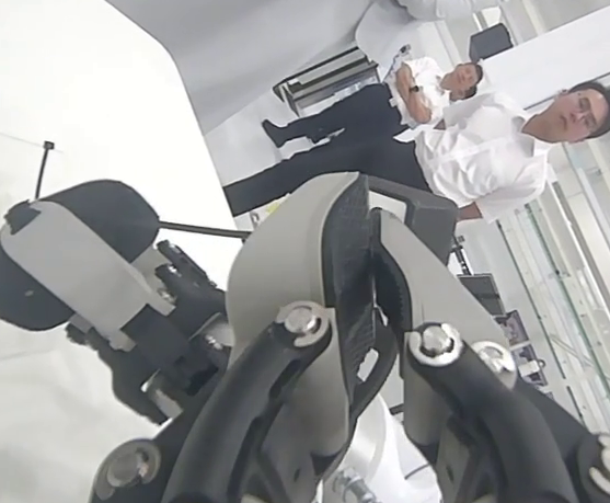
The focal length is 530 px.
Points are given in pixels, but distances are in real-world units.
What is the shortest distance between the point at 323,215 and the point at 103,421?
12.37 inches

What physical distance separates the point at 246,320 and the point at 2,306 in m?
0.11

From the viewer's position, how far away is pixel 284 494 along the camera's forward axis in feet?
0.28

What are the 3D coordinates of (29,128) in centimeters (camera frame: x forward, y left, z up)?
(38.8, 20.3, 9.1)

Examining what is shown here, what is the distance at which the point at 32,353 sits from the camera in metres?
0.33

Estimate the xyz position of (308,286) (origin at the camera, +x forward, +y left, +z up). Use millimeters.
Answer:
(104, -1, -7)

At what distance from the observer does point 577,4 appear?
3.49 metres

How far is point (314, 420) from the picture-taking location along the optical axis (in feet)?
0.31

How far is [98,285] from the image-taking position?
0.17m

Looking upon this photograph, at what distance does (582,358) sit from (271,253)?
16.842 feet

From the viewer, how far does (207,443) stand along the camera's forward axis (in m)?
0.08

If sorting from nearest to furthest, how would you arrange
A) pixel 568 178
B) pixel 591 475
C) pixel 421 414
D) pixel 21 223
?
pixel 591 475 → pixel 421 414 → pixel 21 223 → pixel 568 178

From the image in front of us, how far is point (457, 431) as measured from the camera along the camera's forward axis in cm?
8.3

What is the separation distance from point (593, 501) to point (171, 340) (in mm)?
138

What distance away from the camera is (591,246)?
416.3cm

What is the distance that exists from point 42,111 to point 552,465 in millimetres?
436

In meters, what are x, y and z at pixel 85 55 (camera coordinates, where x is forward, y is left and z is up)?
(0.488, 0.208, 0.186)

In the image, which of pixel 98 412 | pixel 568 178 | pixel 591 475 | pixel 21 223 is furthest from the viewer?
pixel 568 178

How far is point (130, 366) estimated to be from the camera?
182 mm

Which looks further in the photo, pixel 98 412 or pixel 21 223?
pixel 98 412

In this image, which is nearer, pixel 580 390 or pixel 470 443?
pixel 470 443

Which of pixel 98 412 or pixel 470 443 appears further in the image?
pixel 98 412

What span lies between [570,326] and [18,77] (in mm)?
4960
